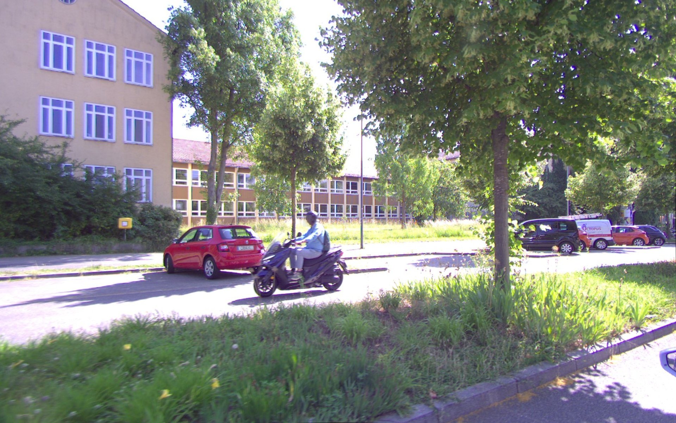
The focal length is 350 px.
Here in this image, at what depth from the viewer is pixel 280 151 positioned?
10873 mm

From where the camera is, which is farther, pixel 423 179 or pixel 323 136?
pixel 423 179

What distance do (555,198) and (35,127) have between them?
50178 mm

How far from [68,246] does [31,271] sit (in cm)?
483

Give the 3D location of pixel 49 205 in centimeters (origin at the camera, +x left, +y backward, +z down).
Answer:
(1213, -1444, -36)

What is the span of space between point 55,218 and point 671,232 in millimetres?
43678

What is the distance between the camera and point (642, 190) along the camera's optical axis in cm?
2957

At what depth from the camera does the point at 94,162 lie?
20.6m

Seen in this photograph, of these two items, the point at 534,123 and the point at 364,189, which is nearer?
the point at 534,123

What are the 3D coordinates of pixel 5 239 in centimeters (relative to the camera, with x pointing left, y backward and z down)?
(1348, -1394, 97)

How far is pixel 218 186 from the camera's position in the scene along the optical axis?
2442cm

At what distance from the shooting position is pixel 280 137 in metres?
10.5

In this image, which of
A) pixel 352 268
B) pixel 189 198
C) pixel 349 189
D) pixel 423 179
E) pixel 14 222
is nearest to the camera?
pixel 352 268

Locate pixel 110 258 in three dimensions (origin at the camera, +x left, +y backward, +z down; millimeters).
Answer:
(9104, -13709, 1680)

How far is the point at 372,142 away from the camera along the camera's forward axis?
6.05 metres

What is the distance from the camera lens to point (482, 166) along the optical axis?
5.42 meters

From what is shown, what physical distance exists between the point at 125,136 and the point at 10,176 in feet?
29.1

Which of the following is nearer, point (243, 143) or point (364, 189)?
point (243, 143)

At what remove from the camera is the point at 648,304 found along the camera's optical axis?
500 cm

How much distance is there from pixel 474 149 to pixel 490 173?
113 cm

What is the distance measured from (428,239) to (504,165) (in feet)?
68.7

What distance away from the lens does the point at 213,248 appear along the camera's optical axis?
9.34 metres

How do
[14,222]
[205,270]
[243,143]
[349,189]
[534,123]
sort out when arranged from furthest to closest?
[349,189], [243,143], [14,222], [205,270], [534,123]
